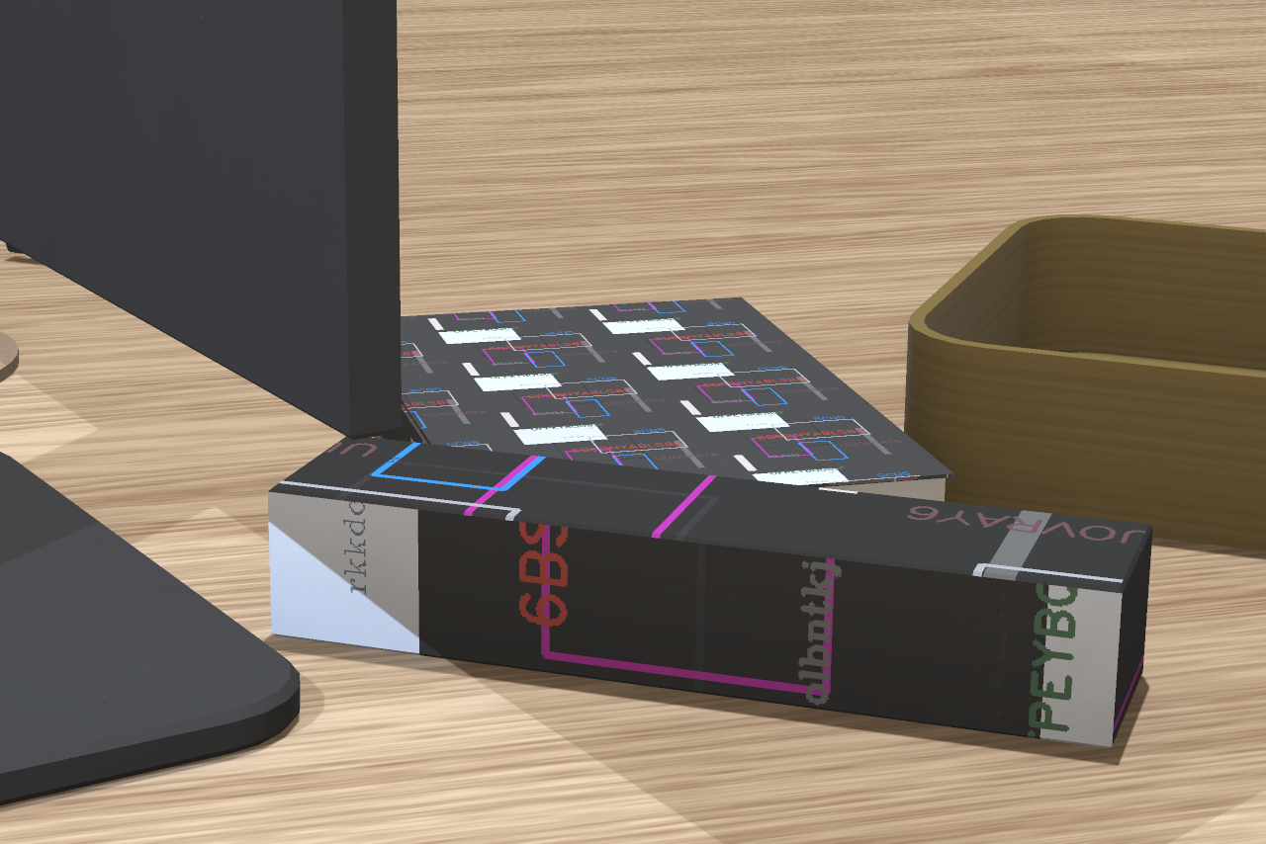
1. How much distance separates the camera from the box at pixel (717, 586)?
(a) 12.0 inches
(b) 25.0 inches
b
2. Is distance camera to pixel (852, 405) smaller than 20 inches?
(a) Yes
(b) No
b
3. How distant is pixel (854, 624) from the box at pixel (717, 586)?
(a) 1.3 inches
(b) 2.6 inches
a
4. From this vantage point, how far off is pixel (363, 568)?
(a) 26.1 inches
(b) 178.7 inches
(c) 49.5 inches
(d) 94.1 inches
a
